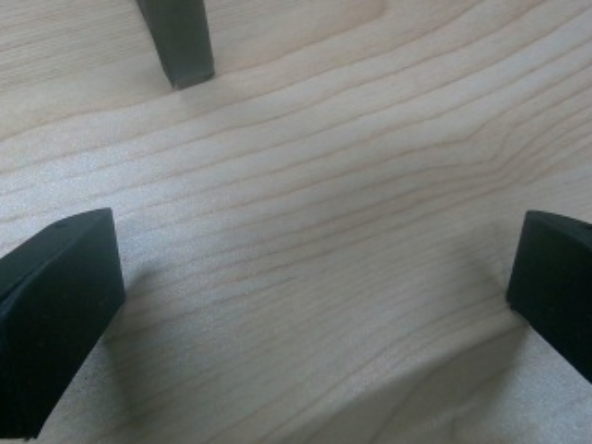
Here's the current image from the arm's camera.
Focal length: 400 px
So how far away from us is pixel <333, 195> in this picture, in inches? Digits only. 4.8
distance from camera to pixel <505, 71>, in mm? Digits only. 146
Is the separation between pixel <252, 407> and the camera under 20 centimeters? Yes.
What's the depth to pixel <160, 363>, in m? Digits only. 0.101
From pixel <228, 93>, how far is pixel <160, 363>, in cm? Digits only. 8.9
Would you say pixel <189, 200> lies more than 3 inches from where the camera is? Yes.
